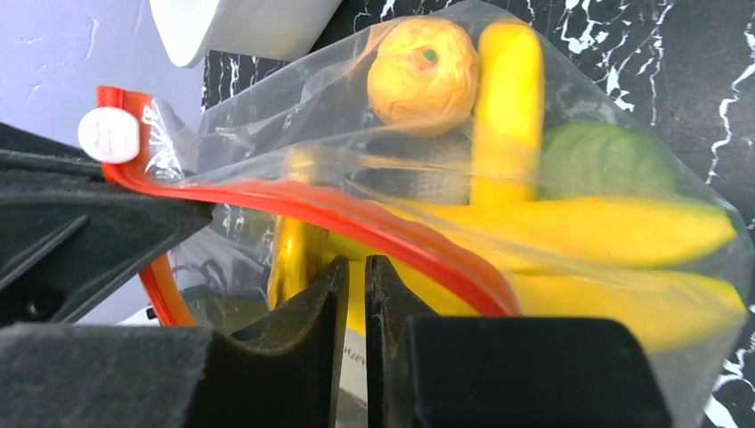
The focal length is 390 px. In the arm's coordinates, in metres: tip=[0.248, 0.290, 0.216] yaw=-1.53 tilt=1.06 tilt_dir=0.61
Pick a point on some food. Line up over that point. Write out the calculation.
Food: at (423, 70)
Where the gripper would land: (542, 230)
Gap right in the image: about -0.007 m
Gap up in the image: about 0.087 m
Image right, in the arm's axes = (cos(yaw), sin(yaw)) = (cos(-1.53), sin(-1.53)) = (0.041, -0.999)
Image up, in the arm's axes = (-sin(yaw), cos(yaw)) = (0.999, 0.041)
Move = gap right * image right + gap up * image up = -0.007 * (0.041, -0.999) + 0.087 * (0.999, 0.041) = (0.087, 0.011) m
Target = tip + move = (0.248, 0.290) + (0.087, 0.011) = (0.335, 0.301) m
Distance to move = sqrt(0.087^2 + 0.011^2) = 0.088 m
Lined up before the move (within 0.02 m)? 0.088 >= 0.02, so no
